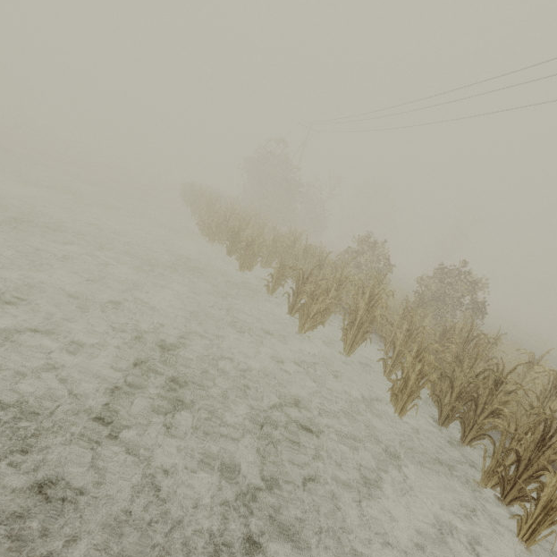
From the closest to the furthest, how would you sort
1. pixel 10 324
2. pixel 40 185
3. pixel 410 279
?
pixel 10 324 → pixel 40 185 → pixel 410 279

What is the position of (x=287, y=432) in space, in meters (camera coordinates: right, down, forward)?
(0.11, 1.96, 3.66)

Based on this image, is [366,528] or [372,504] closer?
[366,528]

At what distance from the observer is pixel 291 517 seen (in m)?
2.66

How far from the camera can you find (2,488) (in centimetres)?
205

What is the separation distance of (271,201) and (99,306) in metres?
22.0

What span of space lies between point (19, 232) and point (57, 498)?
6.38m

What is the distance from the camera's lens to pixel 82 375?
327 cm

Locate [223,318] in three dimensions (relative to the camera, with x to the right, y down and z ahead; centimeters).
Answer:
(-116, 86, 609)

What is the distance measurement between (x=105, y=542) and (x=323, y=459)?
2301 mm

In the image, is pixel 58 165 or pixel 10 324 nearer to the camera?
pixel 10 324

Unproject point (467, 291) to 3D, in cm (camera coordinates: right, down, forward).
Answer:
(785, 56, 1195)

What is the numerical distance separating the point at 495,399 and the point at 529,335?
26173 mm

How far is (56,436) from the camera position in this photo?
253 centimetres

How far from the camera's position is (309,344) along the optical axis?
21.4ft

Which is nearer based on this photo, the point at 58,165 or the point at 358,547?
the point at 358,547

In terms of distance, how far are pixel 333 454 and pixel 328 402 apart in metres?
1.05

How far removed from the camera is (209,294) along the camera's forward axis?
7096 millimetres

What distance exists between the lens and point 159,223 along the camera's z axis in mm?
13117

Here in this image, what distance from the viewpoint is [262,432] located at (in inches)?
138

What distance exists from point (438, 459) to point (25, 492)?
4.92m

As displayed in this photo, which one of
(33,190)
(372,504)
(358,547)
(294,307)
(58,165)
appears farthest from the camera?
(58,165)

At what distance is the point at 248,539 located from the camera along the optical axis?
235 cm
